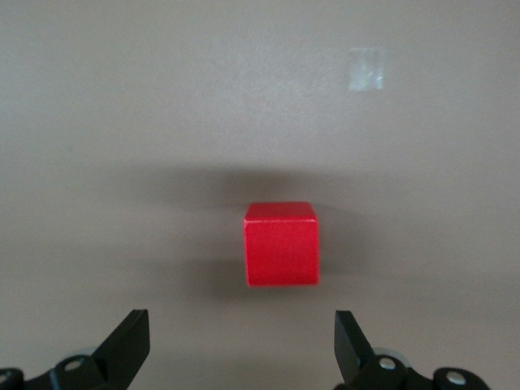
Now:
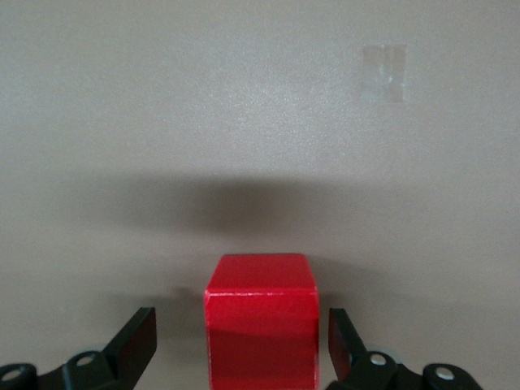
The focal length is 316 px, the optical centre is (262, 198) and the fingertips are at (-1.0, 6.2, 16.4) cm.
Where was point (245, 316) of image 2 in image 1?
[271, 236]
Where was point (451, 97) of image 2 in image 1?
[417, 86]
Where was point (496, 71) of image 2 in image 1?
[450, 66]
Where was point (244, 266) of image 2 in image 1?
[267, 209]
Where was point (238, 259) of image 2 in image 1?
[263, 205]
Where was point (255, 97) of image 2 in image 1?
[273, 88]
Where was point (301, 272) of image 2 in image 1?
[307, 210]
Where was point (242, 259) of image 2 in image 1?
[265, 205]
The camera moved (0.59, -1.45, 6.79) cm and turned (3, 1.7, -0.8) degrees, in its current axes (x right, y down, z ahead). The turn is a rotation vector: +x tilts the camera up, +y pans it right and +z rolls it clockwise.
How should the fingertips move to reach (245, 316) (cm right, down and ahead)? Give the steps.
In image 1: (271, 236)
Lens distortion: small
Without the rotation = (271, 236) rotated by (-3, -1.7, 0.8) degrees = (261, 253)
Parallax in y = 253 - 316 = -63 px
Pixels from centre = 253 - 198 = 55 px
Depth = (focal length × move down - pixels from centre × move ahead) / parallax = (316 × (-1.45) - 55 × 6.79) / (-63) = (-458.2 - 373.45) / (-63) = -831.65 / (-63) = 13.2 cm
Right of the camera = (x - centre x) × depth / focal length = (245 - 262) × 13.2 / 316 = -0.7 cm
Down from the camera = (y - centre y) × depth / focal length = (316 - 198) × 13.2 / 316 = 4.9 cm
From the fingertips = (right, down, depth) - fingertips = (-0.7, 4.9, 13.2) - (-1.0, 6.2, 16.4) = (0.3, -1.3, -3.2) cm
Between the fingers? maybe
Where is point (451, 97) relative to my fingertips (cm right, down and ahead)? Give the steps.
In image 1: (417, 86)
Lens distortion: small
Without the rotation = (417, 86) rotated by (-3, -1.7, 0.8) degrees = (404, 108)
Parallax in x = 404 - 451 = -47 px
Pixels from centre = 404 - 262 = 142 px
Depth = (focal length × move right - pixels from centre × move ahead) / parallax = (316 × 0.59 - 142 × 6.79) / (-47) = (186.44 - 964.18) / (-47) = -777.74 / (-47) = 16.5 cm
Right of the camera = (x - centre x) × depth / focal length = (451 - 262) × 16.5 / 316 = 9.9 cm
Down from the camera = (y - centre y) × depth / focal length = (97 - 198) × 16.5 / 316 = -5.3 cm
From the fingertips = (right, down, depth) - fingertips = (9.9, -5.3, 16.5) - (-1.0, 6.2, 16.4) = (10.9, -11.5, 0.1) cm
Between the fingers? no
